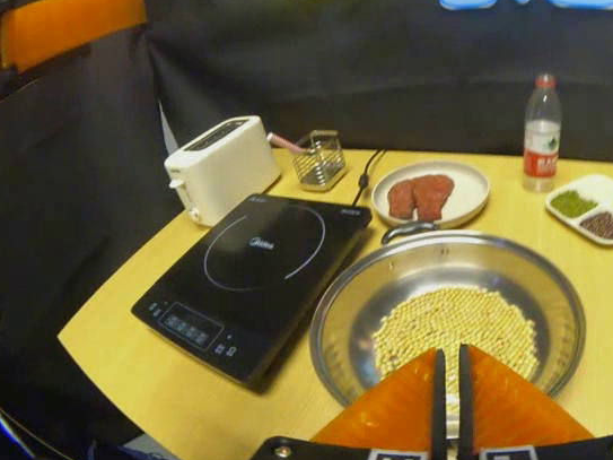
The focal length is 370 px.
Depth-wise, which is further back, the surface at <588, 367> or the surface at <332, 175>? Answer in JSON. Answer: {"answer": "surface at <332, 175>"}
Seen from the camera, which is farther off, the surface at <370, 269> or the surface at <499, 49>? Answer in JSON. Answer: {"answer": "surface at <499, 49>"}
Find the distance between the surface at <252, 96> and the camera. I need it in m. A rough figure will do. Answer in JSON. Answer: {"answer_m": 0.89}
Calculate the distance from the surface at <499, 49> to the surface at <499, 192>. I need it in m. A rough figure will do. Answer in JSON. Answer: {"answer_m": 0.31}
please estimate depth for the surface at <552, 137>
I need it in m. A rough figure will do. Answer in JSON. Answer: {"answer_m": 0.46}
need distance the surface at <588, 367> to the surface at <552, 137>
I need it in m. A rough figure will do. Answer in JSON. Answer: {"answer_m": 0.41}
